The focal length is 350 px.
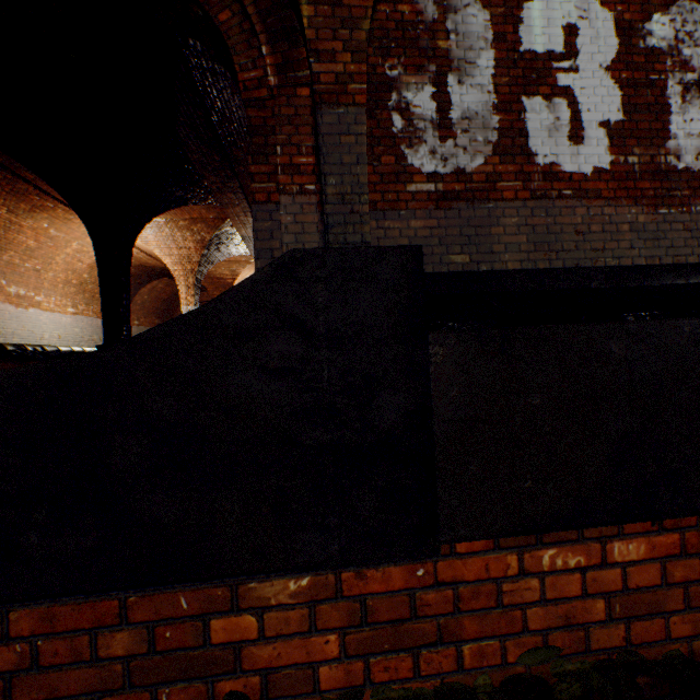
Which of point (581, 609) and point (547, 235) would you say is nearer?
point (581, 609)

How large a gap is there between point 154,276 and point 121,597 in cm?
1973

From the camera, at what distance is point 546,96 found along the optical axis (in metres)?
3.69

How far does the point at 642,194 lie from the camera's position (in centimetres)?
377

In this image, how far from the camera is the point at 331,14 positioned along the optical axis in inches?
125

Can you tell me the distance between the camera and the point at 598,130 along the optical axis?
3.74 metres

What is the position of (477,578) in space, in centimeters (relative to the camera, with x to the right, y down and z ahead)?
(44, 79, 121)

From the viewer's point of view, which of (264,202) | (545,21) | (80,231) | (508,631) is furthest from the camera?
(80,231)

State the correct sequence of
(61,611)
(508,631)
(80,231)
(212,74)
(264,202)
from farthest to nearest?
(80,231) > (212,74) > (264,202) > (508,631) > (61,611)

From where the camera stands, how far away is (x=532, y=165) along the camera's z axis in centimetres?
366

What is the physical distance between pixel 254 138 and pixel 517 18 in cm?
305

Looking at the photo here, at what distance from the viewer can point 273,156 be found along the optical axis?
3.46 metres

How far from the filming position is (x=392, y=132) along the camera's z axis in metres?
3.52

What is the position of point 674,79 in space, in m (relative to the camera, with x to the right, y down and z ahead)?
(3.55, -2.97, 3.84)

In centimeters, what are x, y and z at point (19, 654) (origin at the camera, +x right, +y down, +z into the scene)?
(-101, 93, 107)

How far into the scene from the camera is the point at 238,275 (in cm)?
1731

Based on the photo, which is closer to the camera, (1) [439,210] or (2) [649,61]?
(1) [439,210]

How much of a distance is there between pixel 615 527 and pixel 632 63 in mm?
4980

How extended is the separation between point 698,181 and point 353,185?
12.6ft

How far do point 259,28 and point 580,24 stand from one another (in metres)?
3.37

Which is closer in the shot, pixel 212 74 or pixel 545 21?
pixel 545 21

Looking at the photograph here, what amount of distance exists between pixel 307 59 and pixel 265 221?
1578 mm

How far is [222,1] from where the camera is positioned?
3402 millimetres
